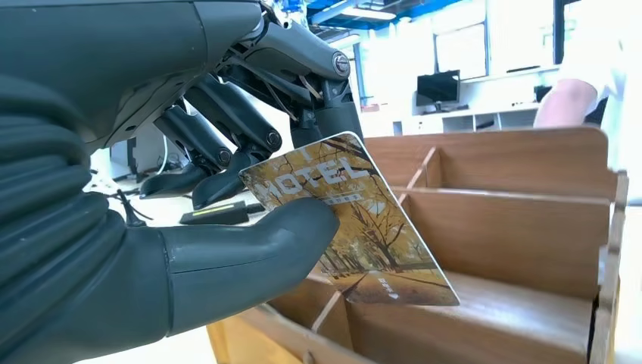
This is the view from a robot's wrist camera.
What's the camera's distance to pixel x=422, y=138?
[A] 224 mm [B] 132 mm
A
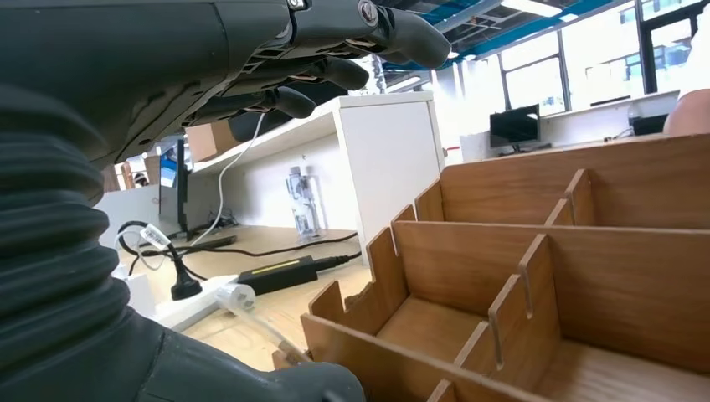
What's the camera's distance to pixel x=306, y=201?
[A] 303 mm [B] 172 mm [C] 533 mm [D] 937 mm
D
